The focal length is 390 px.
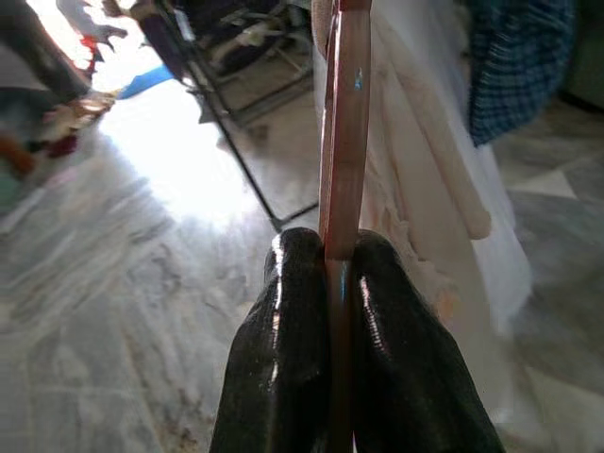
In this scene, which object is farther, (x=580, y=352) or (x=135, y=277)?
(x=135, y=277)

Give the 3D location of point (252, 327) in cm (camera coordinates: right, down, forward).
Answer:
(-0.9, 1.7, 6.4)

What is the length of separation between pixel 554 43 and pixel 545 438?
68.4 centimetres

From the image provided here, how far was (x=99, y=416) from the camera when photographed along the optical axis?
95.7cm

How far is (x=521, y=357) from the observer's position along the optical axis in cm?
82.5

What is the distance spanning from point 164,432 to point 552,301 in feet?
3.046

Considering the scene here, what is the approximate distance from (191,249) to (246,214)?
211 millimetres

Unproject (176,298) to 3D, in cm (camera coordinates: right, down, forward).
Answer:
(-37.5, 21.2, 112.4)

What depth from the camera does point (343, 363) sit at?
0.070 meters

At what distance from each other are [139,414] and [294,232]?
1038mm

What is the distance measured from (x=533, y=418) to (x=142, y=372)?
909mm

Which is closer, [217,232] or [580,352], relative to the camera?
[580,352]

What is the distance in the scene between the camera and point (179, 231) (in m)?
1.317

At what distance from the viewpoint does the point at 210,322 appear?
103.2cm

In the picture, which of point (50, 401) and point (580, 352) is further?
point (50, 401)

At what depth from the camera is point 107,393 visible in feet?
3.258

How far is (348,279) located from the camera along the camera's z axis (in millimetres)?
77

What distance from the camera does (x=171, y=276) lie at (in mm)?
1189

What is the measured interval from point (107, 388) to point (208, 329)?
0.992 ft

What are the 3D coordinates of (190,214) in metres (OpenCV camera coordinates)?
(-0.404, -0.041, 1.355)

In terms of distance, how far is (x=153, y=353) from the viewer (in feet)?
3.369
